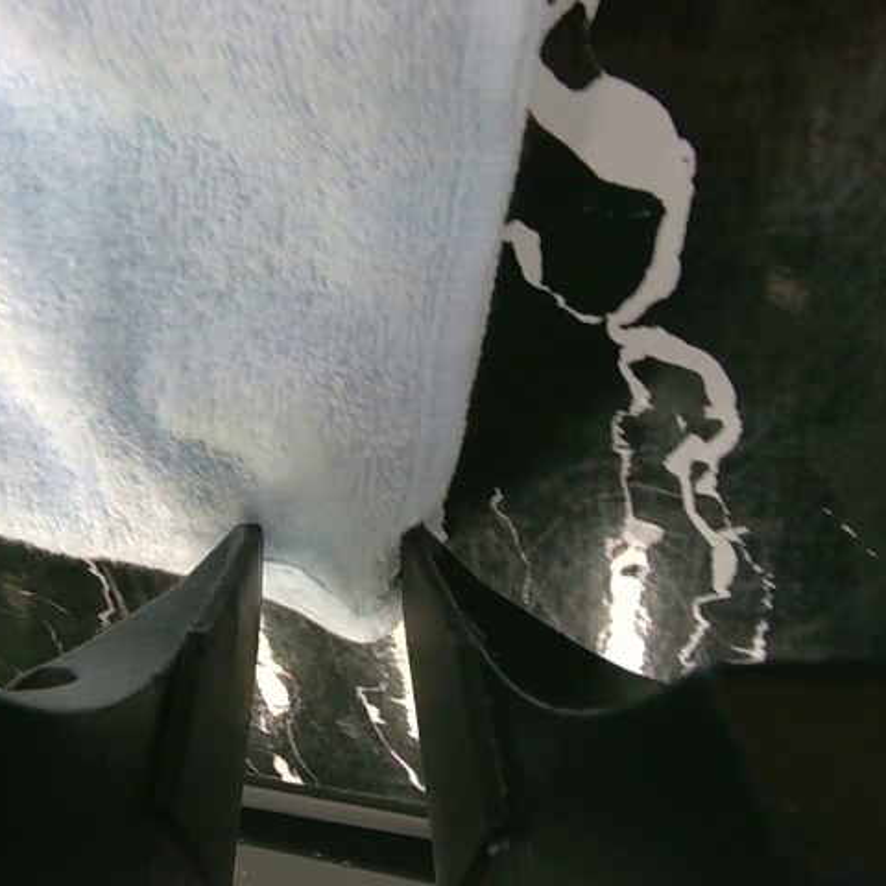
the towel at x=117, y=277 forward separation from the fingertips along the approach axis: 2.9 centimeters
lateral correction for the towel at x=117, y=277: left
